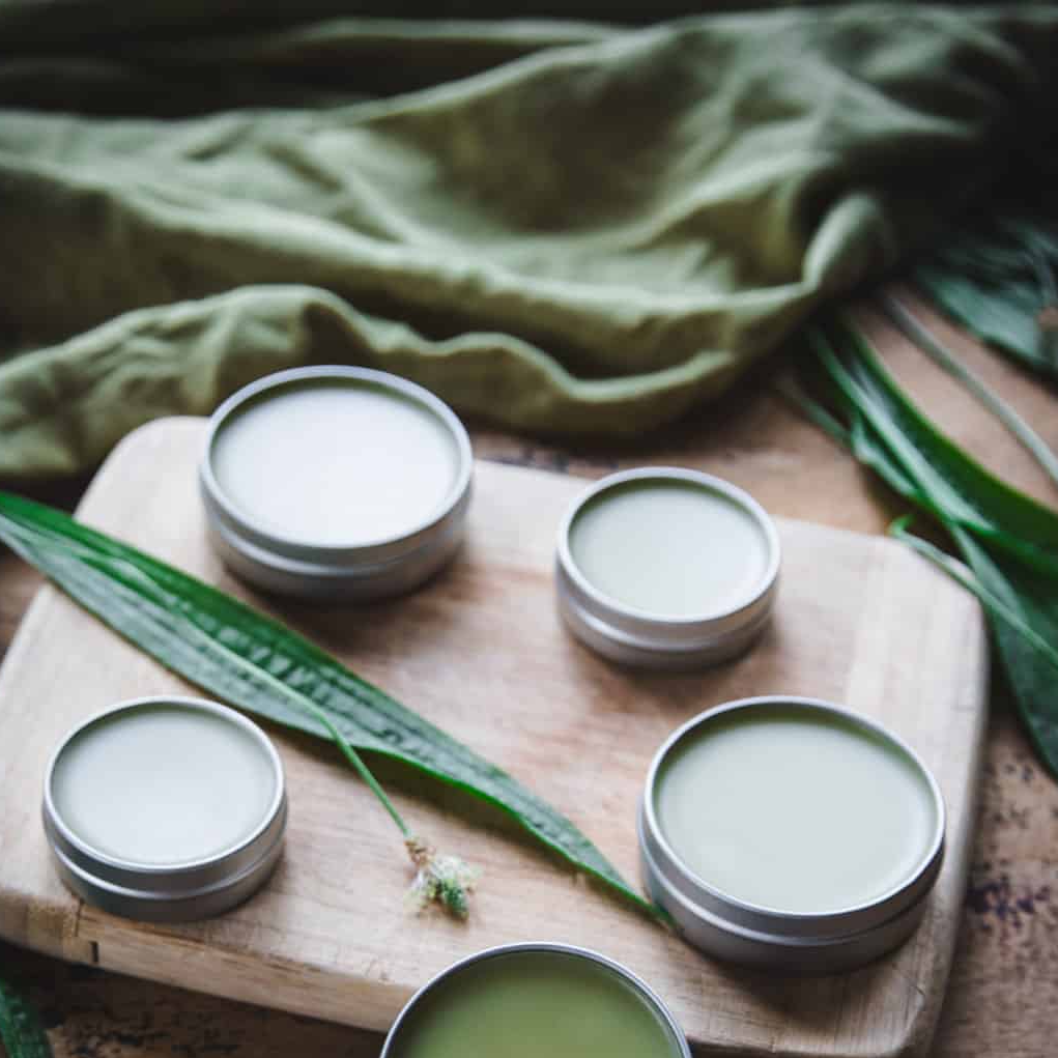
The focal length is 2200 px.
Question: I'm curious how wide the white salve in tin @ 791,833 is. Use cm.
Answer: 6.7 centimetres or so.

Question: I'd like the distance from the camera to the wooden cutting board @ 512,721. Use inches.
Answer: Close to 20.7 inches.

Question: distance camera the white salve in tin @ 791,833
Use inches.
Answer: Around 19.1 inches.

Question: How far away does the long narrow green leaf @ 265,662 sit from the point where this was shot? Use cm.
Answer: Around 52.9 centimetres.

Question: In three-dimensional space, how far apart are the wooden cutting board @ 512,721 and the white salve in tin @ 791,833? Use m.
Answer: About 0.077 metres apart.

